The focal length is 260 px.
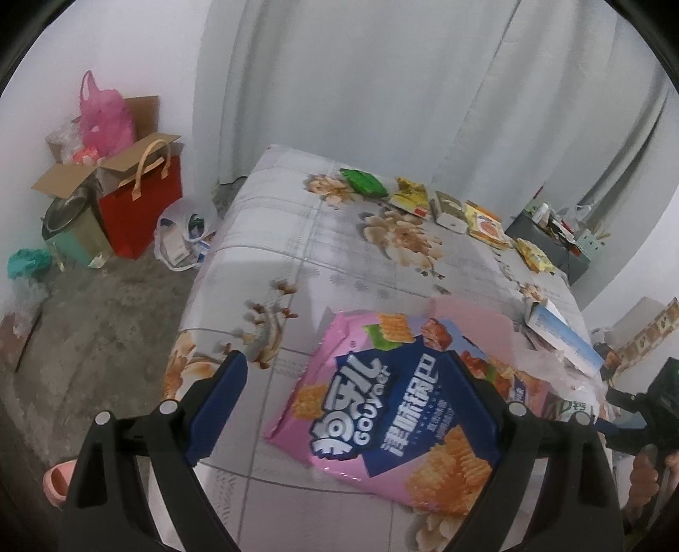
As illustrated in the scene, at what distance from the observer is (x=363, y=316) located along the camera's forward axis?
0.203 meters

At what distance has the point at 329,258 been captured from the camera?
0.891ft

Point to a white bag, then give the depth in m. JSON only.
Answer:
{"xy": [187, 236], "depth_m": 0.741}

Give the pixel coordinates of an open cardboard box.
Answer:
(106, 165)

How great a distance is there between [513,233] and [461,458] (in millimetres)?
1169

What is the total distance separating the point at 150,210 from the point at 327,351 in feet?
2.972

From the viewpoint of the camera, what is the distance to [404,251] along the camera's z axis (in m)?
0.321

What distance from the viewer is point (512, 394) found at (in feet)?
0.575

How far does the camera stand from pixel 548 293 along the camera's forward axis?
1.282 feet

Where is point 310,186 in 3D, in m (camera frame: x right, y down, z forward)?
(-0.042, -0.147, 0.361)

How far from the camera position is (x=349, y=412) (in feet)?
0.528

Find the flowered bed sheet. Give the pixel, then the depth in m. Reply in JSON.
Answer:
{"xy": [297, 238], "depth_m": 0.278}

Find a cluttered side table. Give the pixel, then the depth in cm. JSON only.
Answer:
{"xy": [560, 229], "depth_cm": 94.3}

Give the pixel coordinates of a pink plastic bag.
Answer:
(104, 119)

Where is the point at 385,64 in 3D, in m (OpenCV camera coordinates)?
(0.163, -0.797, 0.674)

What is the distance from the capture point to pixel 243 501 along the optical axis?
113mm

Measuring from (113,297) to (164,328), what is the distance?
24.5 centimetres

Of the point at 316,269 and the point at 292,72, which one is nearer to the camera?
the point at 316,269

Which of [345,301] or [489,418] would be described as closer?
[489,418]

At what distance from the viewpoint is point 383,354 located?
0.613 feet

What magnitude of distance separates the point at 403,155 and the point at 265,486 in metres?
1.081

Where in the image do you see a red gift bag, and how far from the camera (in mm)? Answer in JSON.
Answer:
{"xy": [141, 212], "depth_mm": 675}

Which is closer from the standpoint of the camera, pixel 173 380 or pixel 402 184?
pixel 173 380
